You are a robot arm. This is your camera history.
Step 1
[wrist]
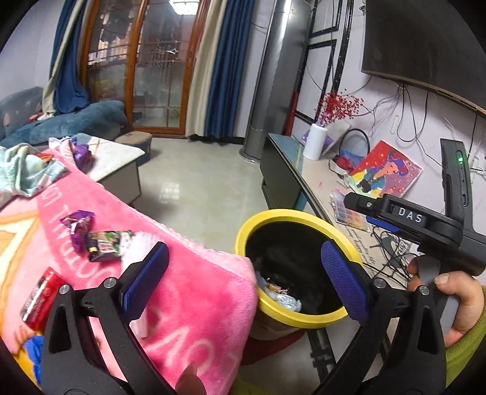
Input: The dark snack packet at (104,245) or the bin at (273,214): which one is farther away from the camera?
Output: the bin
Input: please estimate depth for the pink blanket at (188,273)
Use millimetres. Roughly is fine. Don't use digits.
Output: two hundred four millimetres
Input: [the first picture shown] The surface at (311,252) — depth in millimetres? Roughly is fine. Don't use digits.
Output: four hundred twenty-three millimetres
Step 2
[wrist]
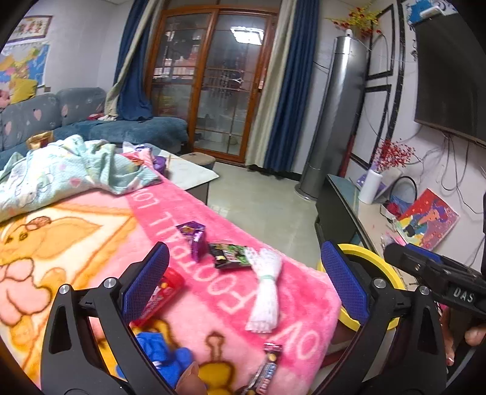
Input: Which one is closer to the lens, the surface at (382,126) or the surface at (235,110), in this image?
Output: the surface at (382,126)
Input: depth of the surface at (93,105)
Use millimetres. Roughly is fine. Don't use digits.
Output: one thousand eight hundred twenty-one millimetres
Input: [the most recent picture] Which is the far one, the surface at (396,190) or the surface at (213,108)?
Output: the surface at (213,108)
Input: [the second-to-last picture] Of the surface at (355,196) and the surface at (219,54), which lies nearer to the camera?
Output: the surface at (355,196)
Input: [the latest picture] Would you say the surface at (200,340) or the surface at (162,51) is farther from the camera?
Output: the surface at (162,51)
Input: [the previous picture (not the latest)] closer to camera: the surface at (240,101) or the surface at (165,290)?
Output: the surface at (165,290)
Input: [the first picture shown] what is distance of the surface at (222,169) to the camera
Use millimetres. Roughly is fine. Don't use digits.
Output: one thousand six hundred fifteen millimetres
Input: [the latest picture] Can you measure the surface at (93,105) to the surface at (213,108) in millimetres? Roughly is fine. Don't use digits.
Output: one thousand eight hundred nineteen millimetres
